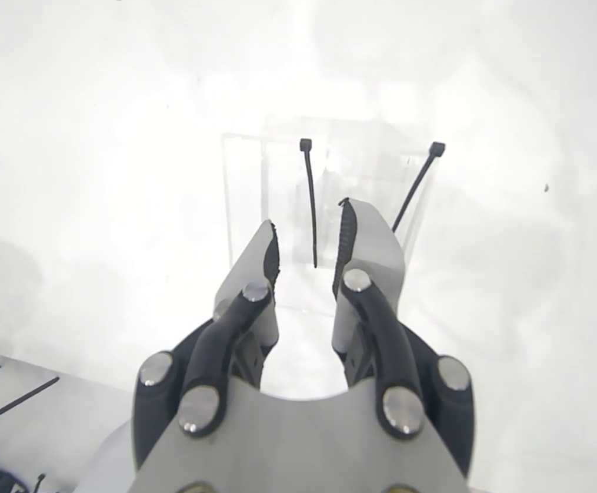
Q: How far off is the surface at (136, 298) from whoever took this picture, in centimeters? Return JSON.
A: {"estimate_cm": 24.6}
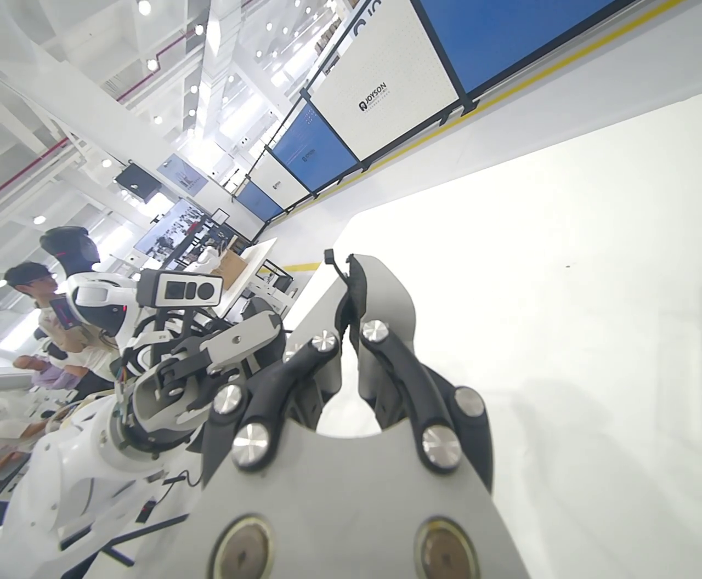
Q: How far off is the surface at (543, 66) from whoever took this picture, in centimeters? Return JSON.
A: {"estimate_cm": 170.1}
